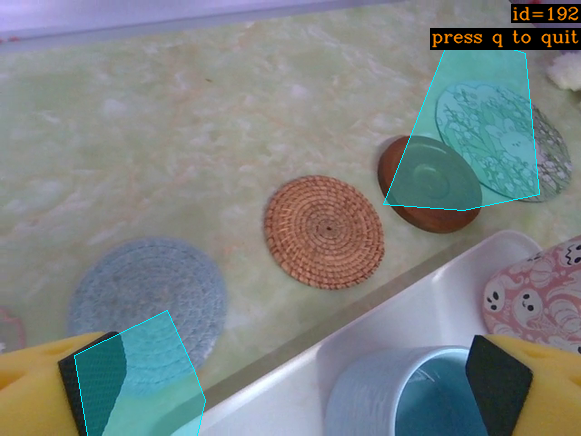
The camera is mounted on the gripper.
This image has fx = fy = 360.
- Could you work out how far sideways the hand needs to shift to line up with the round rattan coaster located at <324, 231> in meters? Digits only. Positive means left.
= -0.024
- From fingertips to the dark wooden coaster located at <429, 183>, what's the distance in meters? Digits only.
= 0.305
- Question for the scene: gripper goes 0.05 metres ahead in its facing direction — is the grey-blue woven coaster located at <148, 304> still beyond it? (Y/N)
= Y
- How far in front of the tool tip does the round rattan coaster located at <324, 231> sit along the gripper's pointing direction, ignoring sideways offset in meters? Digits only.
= 0.195
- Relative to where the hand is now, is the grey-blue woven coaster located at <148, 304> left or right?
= left
